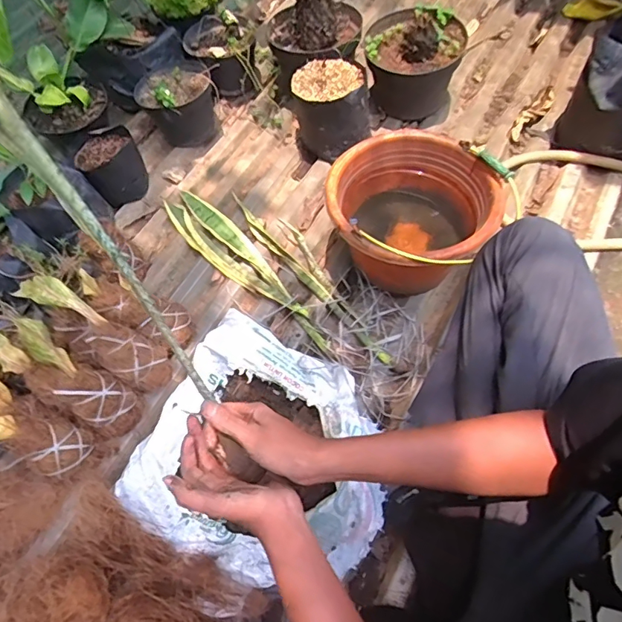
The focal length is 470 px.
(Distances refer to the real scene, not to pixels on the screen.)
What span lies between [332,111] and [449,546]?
2.597 ft

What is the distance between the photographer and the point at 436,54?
3.300ft

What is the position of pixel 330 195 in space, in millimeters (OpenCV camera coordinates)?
(32, -188, 766)

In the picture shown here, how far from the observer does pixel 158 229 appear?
1005mm

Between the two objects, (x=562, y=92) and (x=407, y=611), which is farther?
(x=562, y=92)

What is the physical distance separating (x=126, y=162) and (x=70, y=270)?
0.298 m

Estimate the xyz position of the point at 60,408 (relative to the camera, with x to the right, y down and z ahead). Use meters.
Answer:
(-0.401, 0.157, 0.755)

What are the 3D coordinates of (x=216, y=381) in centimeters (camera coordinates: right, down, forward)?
(-16.1, 11.9, 79.9)

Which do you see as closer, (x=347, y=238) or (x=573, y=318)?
(x=573, y=318)

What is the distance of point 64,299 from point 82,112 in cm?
50.6

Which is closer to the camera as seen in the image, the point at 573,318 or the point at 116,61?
the point at 573,318

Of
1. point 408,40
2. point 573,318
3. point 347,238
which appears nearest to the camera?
point 573,318

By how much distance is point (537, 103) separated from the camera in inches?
41.58

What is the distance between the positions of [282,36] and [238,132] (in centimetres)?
23.5

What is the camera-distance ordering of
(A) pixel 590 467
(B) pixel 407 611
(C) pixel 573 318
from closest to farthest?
(A) pixel 590 467 → (C) pixel 573 318 → (B) pixel 407 611

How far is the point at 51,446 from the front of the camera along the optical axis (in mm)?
694

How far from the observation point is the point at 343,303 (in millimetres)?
860

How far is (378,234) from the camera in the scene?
944mm

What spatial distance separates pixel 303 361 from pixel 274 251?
0.827 feet

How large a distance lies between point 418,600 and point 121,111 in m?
1.186

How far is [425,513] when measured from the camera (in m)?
0.609

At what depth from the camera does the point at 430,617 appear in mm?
580

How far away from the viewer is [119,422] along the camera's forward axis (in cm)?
75.8
